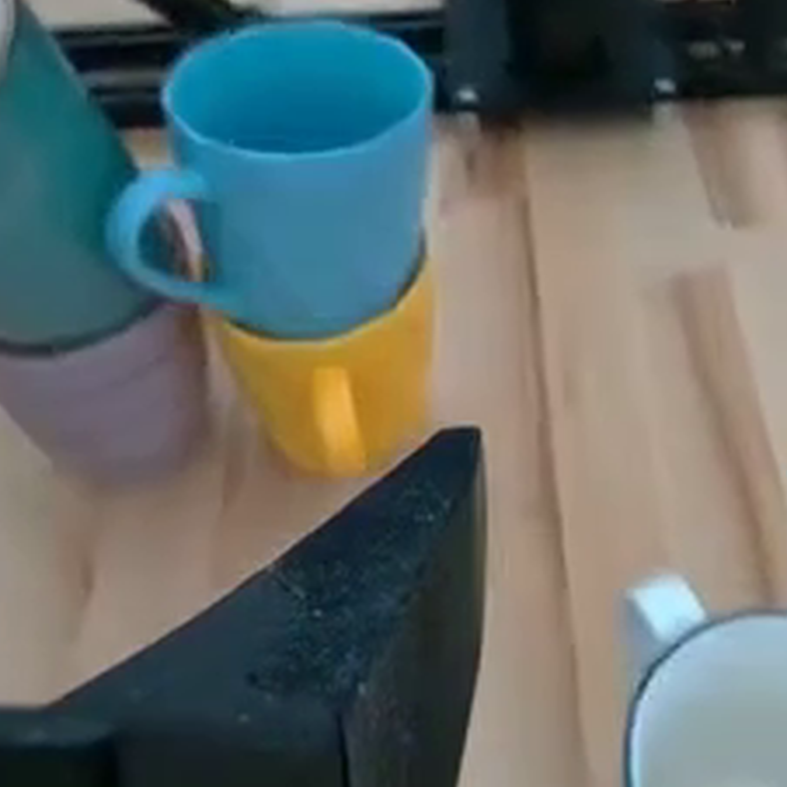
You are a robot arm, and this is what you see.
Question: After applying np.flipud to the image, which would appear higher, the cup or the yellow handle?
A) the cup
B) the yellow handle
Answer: B) the yellow handle

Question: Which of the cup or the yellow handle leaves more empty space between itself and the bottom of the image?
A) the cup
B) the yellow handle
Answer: A) the cup

